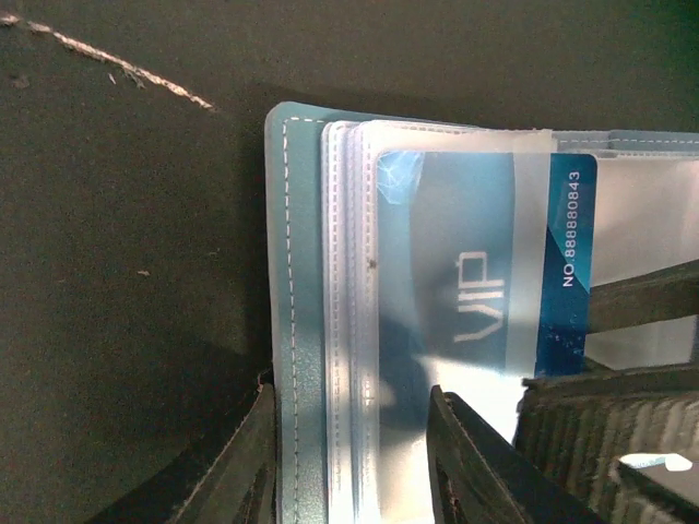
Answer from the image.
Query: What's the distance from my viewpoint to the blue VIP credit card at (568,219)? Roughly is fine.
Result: 4 inches
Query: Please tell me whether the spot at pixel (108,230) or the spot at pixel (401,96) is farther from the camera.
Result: The spot at pixel (401,96)
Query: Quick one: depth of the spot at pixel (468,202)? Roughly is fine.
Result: 4 inches
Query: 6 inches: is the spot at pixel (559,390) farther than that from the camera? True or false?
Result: False
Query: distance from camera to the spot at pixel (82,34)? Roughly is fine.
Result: 3 inches
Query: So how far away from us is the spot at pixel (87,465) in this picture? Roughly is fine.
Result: 3 inches
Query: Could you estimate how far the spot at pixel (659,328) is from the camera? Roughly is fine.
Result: 6 inches
